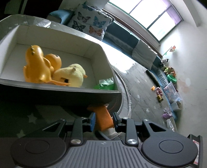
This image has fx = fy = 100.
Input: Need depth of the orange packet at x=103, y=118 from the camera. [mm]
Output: The range from the camera to the orange packet at x=103, y=118 is 208 mm.
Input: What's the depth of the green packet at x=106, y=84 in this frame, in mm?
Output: The green packet at x=106, y=84 is at a depth of 199 mm.
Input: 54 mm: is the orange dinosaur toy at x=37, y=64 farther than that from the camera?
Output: yes
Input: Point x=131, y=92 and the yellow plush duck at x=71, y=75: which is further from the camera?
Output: Looking at point x=131, y=92 and the yellow plush duck at x=71, y=75, the one further back is point x=131, y=92.
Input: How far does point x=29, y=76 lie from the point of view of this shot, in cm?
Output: Point x=29, y=76 lies at roughly 11.2 cm from the camera.
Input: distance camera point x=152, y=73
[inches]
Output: The range from the camera to point x=152, y=73 is 28.4 in.
